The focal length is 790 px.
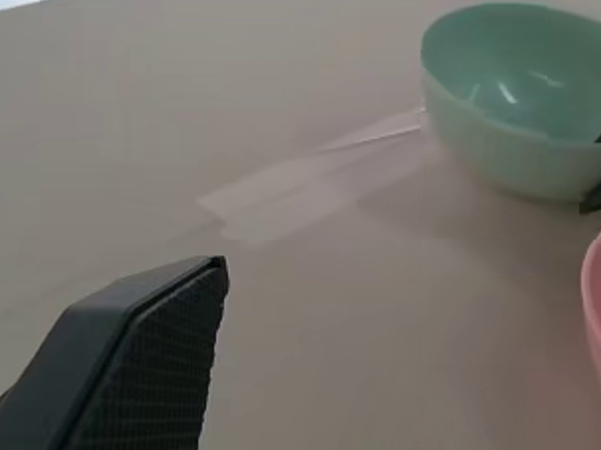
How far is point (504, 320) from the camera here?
30.9 centimetres

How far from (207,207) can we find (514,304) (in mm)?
168

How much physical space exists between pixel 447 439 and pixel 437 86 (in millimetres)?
166

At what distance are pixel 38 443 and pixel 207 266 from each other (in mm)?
41

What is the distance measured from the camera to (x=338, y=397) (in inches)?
11.31

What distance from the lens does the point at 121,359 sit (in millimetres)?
74

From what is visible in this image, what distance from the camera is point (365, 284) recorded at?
1.119 ft

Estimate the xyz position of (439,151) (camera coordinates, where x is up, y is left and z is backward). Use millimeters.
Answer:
(41, -77, -428)

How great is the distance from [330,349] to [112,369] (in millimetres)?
241

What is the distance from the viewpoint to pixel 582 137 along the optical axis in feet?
1.306

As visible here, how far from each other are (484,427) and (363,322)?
7.2 cm

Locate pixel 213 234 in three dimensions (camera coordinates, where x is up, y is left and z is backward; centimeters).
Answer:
(-0.5, 4.0, -38.6)

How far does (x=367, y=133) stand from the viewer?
0.452 meters

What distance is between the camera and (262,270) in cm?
35.9

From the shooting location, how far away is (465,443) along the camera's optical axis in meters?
0.262

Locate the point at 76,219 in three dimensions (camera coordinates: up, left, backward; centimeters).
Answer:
(0.3, 11.1, -41.3)

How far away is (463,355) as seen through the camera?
295mm

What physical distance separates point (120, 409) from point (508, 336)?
0.820 feet
